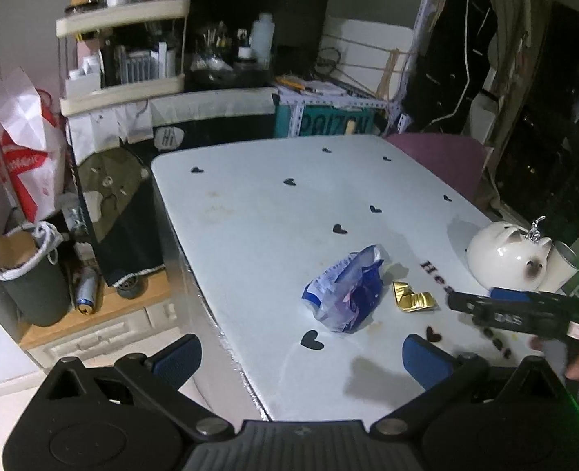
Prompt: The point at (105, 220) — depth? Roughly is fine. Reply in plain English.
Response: The distance from the camera to the point at (105, 220) is 0.77 meters.

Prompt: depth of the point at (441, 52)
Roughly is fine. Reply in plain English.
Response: The point at (441, 52) appears at a camera distance of 0.83 meters.

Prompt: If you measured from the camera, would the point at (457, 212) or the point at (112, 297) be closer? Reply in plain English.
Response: The point at (457, 212) and the point at (112, 297) differ in depth, and the closer of them is the point at (457, 212).

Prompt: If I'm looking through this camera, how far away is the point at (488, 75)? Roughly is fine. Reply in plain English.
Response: Seen from the camera, the point at (488, 75) lies at a depth of 1.09 meters.

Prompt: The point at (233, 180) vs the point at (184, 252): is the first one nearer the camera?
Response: no

